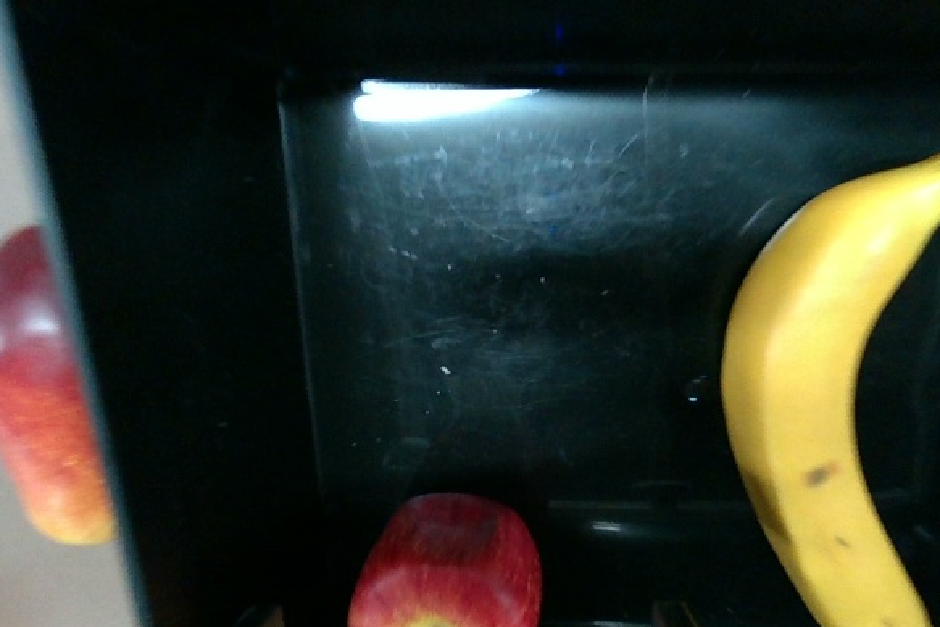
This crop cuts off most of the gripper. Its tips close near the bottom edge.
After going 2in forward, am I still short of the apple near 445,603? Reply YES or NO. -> NO
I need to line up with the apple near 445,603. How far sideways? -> About 1.0cm to the left.
